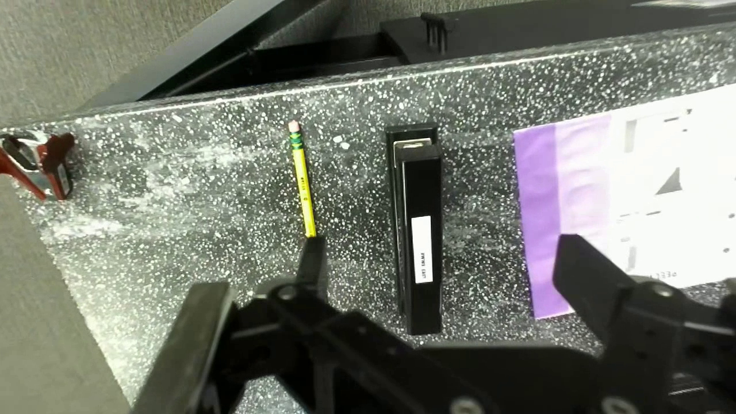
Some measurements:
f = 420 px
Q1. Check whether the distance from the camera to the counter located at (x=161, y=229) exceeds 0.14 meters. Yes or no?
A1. Yes

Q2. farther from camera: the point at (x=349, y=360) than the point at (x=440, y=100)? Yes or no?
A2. No

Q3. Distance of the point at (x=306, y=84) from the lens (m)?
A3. 0.299 meters

